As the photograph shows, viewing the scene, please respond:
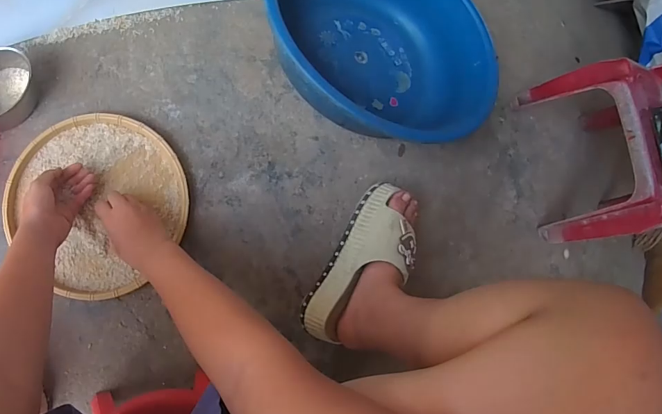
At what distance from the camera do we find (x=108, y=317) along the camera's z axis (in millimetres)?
524

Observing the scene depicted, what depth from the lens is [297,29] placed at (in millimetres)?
690

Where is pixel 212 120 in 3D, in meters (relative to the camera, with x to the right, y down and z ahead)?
(-0.174, -0.136, 0.631)

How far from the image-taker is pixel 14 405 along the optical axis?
8.81 inches

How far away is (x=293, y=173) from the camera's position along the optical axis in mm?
664

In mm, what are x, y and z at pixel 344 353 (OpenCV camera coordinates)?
(25, 216, 621)

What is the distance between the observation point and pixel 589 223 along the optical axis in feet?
2.49

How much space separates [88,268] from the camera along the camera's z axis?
1.698 ft

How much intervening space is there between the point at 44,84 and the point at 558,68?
1.16 metres

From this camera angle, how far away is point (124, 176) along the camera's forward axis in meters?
0.56

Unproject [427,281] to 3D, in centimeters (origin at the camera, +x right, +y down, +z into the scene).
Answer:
(17.3, 12.2, 73.4)

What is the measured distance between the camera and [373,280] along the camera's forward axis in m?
0.57

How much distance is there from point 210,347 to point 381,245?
0.32 metres

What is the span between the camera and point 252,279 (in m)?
0.61
